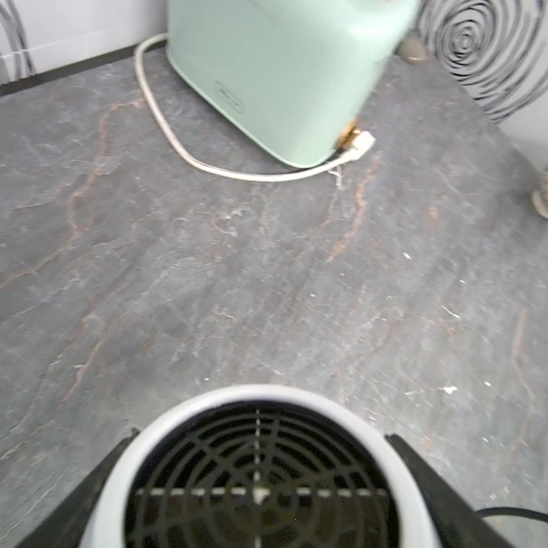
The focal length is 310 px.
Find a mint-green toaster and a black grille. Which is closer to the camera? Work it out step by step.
Mint-green toaster: at (283, 61), depth ≈ 27.3 cm
Black grille: at (259, 474), depth ≈ 7.3 cm
Compare the depths: 7.3 < 27.3
Closer to the camera: black grille
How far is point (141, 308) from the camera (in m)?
0.28
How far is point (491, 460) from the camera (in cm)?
32.9
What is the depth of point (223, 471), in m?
0.07
